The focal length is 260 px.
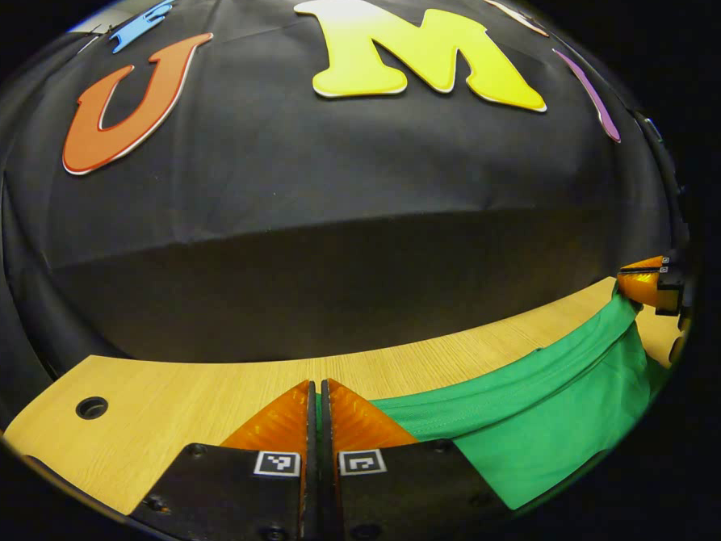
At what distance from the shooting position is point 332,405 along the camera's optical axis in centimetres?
10.7

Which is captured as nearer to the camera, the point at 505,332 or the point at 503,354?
the point at 503,354

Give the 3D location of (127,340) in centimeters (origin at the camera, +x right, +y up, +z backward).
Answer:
(-32.3, -11.4, -24.0)

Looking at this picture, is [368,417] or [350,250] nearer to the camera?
[368,417]

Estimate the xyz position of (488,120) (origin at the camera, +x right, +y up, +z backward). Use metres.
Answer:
(0.164, 0.202, -0.233)

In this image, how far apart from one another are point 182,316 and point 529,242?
1.437ft

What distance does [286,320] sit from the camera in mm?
265

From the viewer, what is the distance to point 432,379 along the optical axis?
236 millimetres

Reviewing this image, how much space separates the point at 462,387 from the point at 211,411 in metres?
0.244

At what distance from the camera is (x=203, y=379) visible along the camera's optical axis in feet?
0.769

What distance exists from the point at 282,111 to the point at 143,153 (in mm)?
175

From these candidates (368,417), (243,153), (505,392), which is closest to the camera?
(368,417)

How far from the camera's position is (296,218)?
232mm

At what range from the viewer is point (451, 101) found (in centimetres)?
22.5

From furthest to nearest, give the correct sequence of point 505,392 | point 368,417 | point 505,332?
point 505,332 → point 505,392 → point 368,417

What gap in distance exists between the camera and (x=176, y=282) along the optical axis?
0.229 meters

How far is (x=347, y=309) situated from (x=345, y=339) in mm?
45

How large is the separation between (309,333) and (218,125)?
0.924 feet

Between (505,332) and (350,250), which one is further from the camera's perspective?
(505,332)

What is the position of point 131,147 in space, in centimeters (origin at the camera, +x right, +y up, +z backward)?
(-27.4, 18.1, -18.6)

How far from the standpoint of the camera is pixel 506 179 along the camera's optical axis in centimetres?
24.8

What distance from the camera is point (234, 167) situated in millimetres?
214

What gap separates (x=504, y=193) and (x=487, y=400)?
24.4 cm
